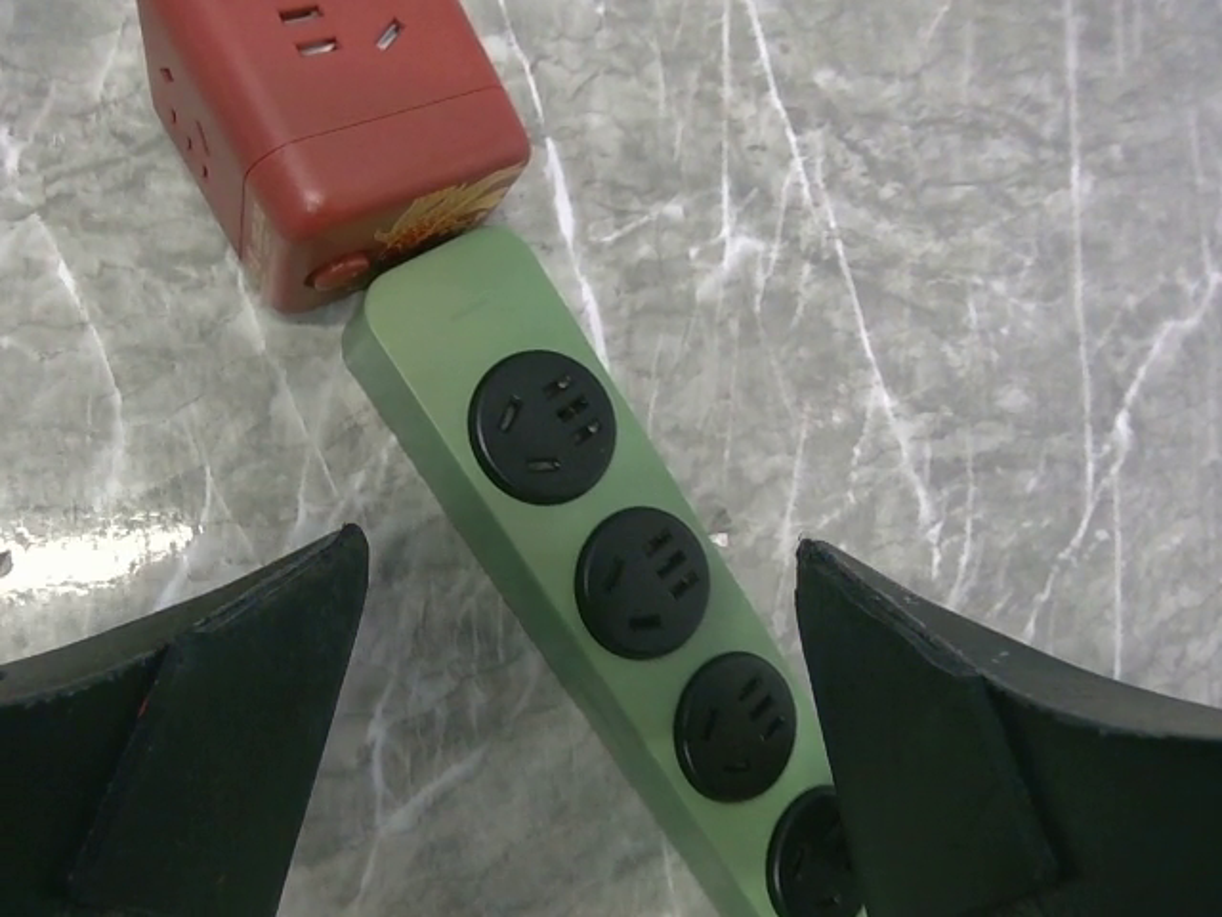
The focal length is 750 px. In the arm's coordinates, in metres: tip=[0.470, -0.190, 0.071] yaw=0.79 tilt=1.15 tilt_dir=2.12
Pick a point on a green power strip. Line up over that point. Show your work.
Green power strip: at (468, 352)
Where the gripper would land: (533, 560)
Error right in the image ≈ -0.019 m
Error up in the image ≈ 0.046 m
Image right, in the arm's axes = (cos(yaw), sin(yaw)) = (cos(0.79), sin(0.79)) = (0.704, 0.710)
Image up, in the arm's axes = (-sin(yaw), cos(yaw)) = (-0.710, 0.704)
Move = error right × image right + error up × image up = -0.019 × (0.704, 0.710) + 0.046 × (-0.710, 0.704) = (-0.046, 0.019) m
Target = tip + move = (0.470, -0.190) + (-0.046, 0.019) = (0.424, -0.171) m
Distance to move = √((-0.046)² + 0.019²) = 0.050 m
Lined up to begin with (within 0.02 m)? 0.050 ≥ 0.02, so no
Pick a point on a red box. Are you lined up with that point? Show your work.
Red box: at (346, 132)
Where the gripper would land: (533, 560)
Error right in the image ≈ -0.052 m
Error up in the image ≈ 0.072 m
Image right, in the arm's axes = (cos(yaw), sin(yaw)) = (cos(0.79), sin(0.79)) = (0.704, 0.710)
Image up, in the arm's axes = (-sin(yaw), cos(yaw)) = (-0.710, 0.704)
Move = error right × image right + error up × image up = -0.052 × (0.704, 0.710) + 0.072 × (-0.710, 0.704) = (-0.088, 0.014) m
Target = tip + move = (0.470, -0.190) + (-0.088, 0.014) = (0.382, -0.176) m
Distance to move = √((-0.088)² + 0.014²) = 0.089 m
Lined up (within 0.02 m)? 0.089 ≥ 0.02, so no
